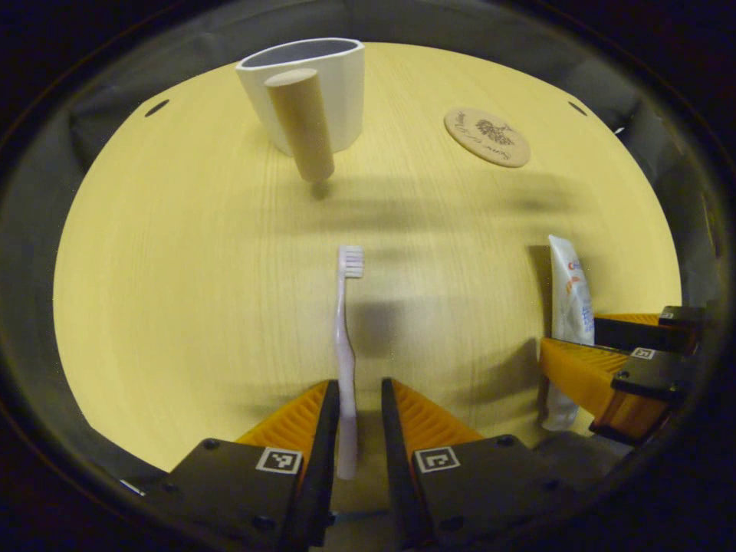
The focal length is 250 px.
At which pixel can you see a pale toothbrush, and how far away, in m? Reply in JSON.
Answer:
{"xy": [343, 346], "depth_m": 0.130}

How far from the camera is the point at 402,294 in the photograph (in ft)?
0.458

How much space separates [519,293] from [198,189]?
0.816ft

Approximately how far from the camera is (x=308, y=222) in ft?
0.473

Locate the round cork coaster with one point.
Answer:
[487,136]

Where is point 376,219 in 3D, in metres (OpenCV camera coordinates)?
(0.005, -0.039, 0.147)

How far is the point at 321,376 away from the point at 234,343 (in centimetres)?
5.8

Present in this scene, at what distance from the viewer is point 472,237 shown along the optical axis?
0.490 feet

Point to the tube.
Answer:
[569,300]

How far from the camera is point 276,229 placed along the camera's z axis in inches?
5.60

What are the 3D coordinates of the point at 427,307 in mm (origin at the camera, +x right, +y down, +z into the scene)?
(35, 20, 139)

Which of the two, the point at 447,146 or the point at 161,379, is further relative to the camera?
the point at 447,146

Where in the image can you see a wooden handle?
(301, 126)

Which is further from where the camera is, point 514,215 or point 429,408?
point 514,215

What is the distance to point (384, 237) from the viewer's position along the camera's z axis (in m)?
0.145

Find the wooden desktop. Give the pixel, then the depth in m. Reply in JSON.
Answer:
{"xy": [183, 269], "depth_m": 0.133}

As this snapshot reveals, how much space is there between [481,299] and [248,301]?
0.143 meters

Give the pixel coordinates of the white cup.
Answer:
(329, 90)

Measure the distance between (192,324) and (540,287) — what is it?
24.3 cm

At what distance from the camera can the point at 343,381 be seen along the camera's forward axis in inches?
4.91

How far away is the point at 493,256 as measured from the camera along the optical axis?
0.485 feet

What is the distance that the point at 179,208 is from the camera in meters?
0.142
